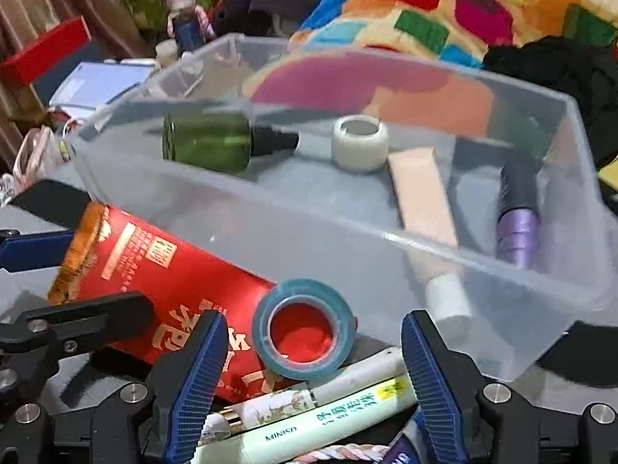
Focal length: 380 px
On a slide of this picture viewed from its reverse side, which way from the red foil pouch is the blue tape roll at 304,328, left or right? left
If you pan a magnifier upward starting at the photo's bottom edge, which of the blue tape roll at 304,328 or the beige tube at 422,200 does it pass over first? the blue tape roll
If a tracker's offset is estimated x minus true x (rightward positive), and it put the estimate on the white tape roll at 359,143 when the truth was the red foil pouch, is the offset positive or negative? positive
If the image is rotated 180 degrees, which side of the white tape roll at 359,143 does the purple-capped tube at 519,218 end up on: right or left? left
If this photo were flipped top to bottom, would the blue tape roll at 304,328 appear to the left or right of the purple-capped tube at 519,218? left
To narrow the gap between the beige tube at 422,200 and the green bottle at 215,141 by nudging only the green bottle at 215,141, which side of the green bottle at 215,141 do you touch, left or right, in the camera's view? left
